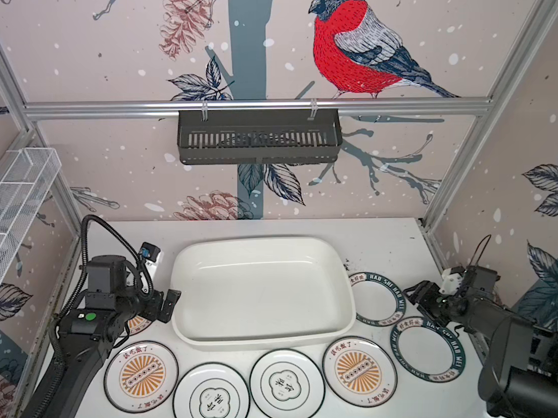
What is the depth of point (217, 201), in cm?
121.6
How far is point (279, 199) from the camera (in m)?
1.21
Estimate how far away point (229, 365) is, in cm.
90.9
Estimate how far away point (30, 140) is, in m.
0.97
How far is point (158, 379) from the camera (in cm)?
89.6
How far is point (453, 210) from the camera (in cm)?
117.9
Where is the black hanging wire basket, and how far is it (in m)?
(204, 137), 0.954 m
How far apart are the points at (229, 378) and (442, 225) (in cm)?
88.7
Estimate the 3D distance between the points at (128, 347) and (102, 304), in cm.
36.4
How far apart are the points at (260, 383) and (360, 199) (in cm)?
69.1
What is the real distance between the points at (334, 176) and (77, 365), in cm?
92.2
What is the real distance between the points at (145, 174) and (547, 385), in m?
1.03
